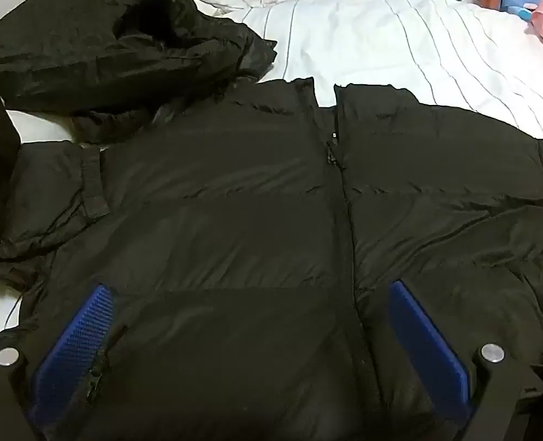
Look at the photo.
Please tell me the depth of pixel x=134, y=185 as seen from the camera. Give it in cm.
30.3

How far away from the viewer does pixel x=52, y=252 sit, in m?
0.259

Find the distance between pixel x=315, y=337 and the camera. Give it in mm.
207

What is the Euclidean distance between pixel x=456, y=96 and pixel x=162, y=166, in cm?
40.3

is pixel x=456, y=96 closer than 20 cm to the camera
no

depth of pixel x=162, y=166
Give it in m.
0.314

